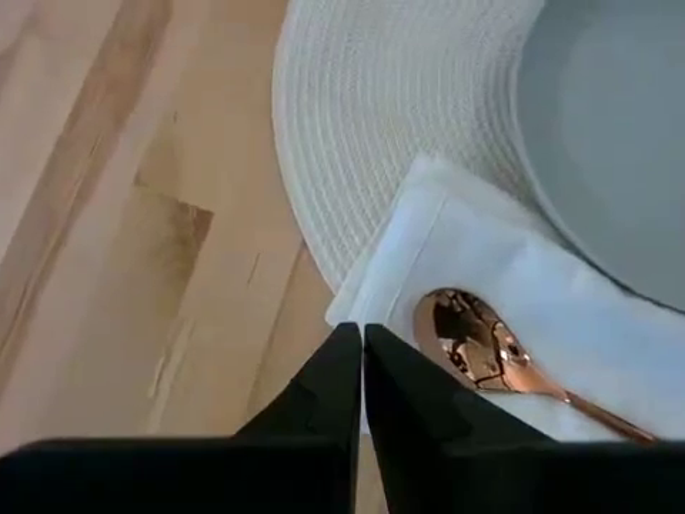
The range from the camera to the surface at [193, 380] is 22 cm.
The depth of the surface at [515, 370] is 21 cm.
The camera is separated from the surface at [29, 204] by 23 cm.
